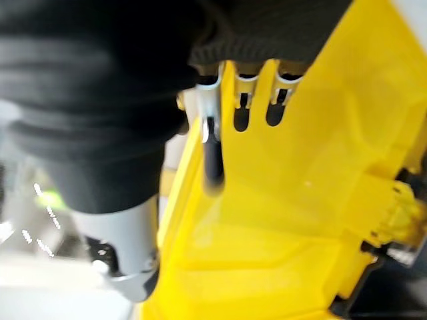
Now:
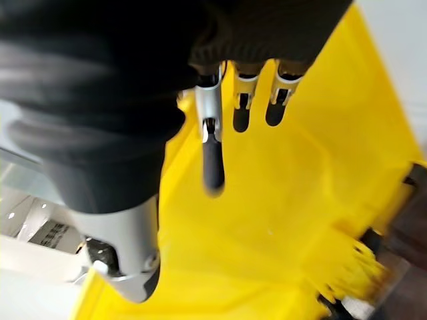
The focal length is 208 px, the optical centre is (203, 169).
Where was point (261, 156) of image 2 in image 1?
[306, 93]
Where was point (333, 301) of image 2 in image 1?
[380, 244]
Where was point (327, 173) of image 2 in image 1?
[364, 110]
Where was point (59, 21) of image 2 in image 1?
on the gripper
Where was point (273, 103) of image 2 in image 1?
on the gripper
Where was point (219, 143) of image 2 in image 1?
on the gripper
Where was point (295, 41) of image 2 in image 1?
on the gripper
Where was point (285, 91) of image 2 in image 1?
on the gripper
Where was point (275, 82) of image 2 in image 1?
on the gripper
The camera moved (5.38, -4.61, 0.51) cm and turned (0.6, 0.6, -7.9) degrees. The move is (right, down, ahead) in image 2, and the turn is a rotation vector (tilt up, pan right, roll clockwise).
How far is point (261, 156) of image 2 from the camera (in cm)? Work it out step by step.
Match in image 1: (306, 93)
Lens distortion: small
Without the rotation = (306, 93) rotated by (-0.6, -0.6, 7.9) degrees = (312, 110)
Shift in x = 312 - 261 = 51 px
Pixels from centre = 312 - 203 = 109 px
Depth = (focal length * move right - pixels from centre * move ahead) / shift = (208 * 5.38 - 109 * 0.51) / 51 = (1119.04 - 55.59) / 51 = 1063.45 / 51 = 20.9 cm
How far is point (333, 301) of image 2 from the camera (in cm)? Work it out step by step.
Match in image 1: (380, 244)
Lens distortion: small
Without the rotation = (380, 244) rotated by (-0.6, -0.6, 7.9) degrees = (365, 269)
Shift in x = 365 - 333 = 32 px
Pixels from centre = 365 - 203 = 162 px
Depth = (focal length * move right - pixels from centre * move ahead) / shift = (208 * 5.38 - 162 * 0.51) / 32 = (1119.04 - 82.62) / 32 = 1036.42 / 32 = 32.4 cm
